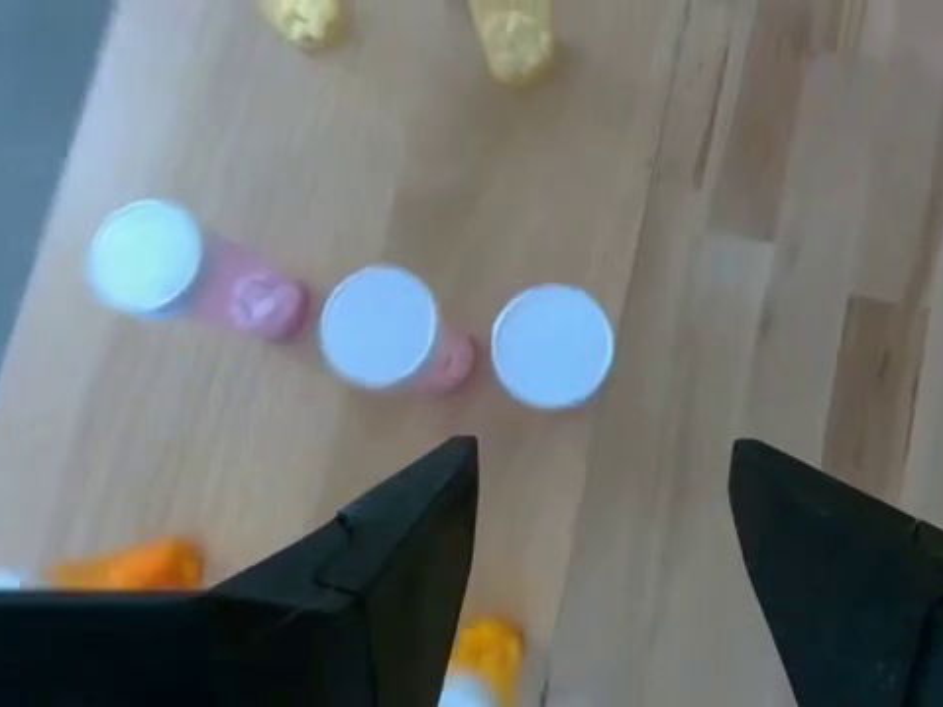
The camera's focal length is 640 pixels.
If the gripper moved sideways into the pink bottle at pixel x=167, y=273, which side of the gripper, right or left, would trail behind the contact, as the camera sees it? right
After turning the printed photo 180 degrees, which side of the pink bottle at pixel x=167, y=273 is the white cap at pixel x=551, y=326 on, right or left? left
